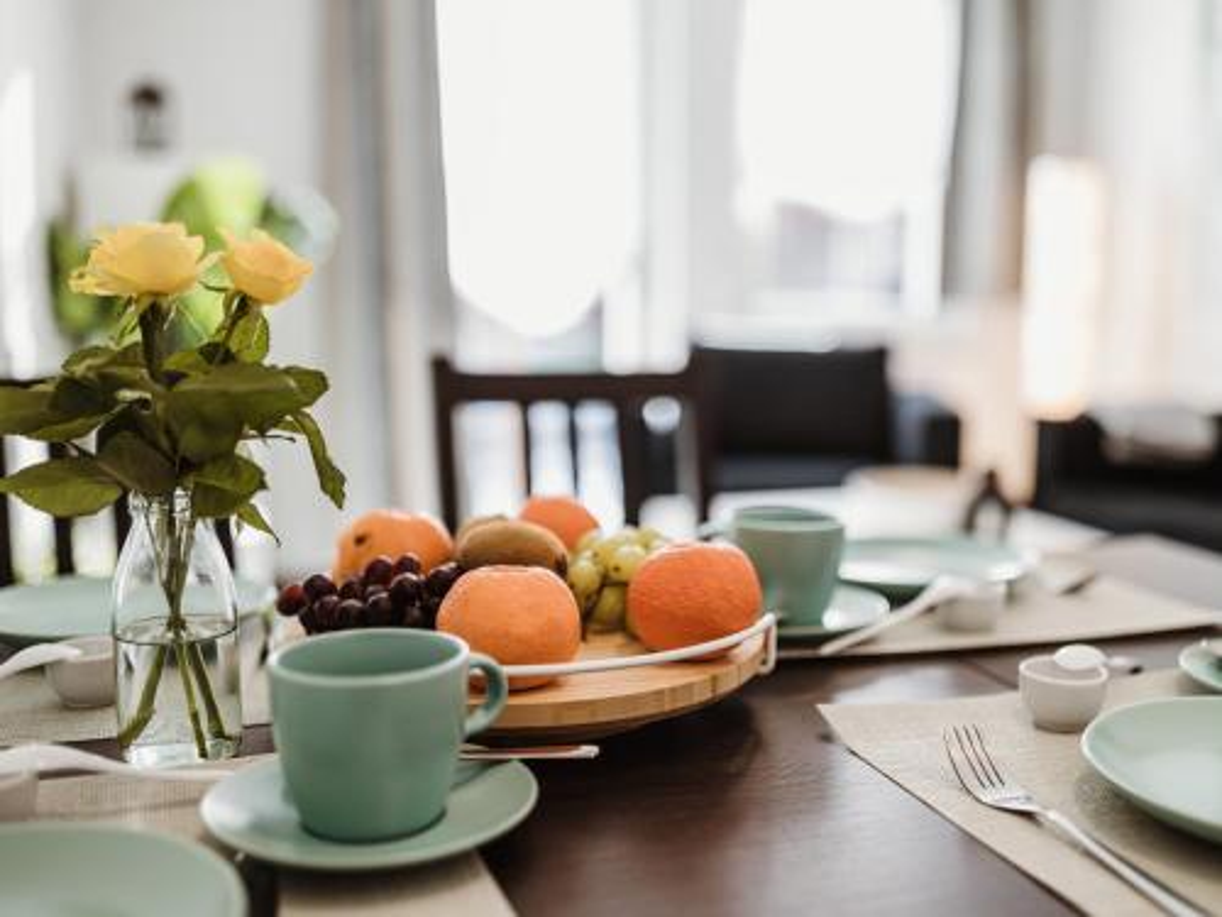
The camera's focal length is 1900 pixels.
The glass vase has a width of 6.3 centimeters.
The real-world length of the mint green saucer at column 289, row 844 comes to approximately 15.0 centimeters.
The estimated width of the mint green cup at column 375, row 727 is 10.1 centimeters.
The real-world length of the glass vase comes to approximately 13.9 centimeters.
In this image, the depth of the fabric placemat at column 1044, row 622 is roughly 127.1 centimeters.
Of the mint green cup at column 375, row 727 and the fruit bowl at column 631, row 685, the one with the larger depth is the fruit bowl.
